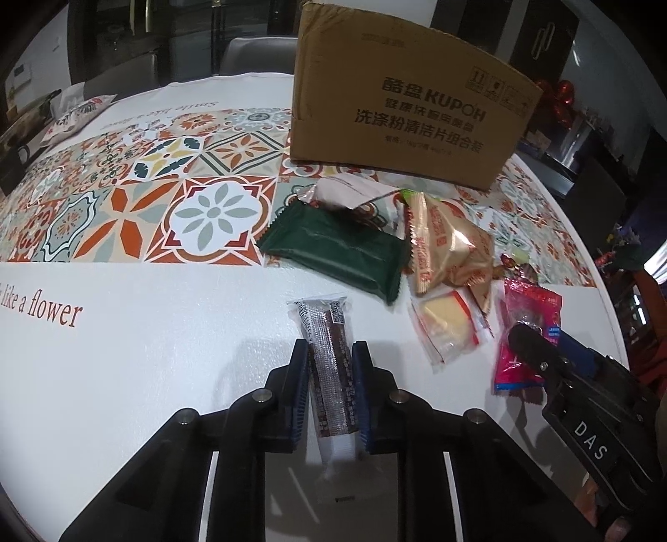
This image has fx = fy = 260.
viewer distance to the dark green packet at [334, 251] (cm)	15.6
viewer distance to the cardboard box at [408, 112] (cm)	17.7
line length the cardboard box at [408, 112] to the dark green packet at [334, 251] (cm)	14.3
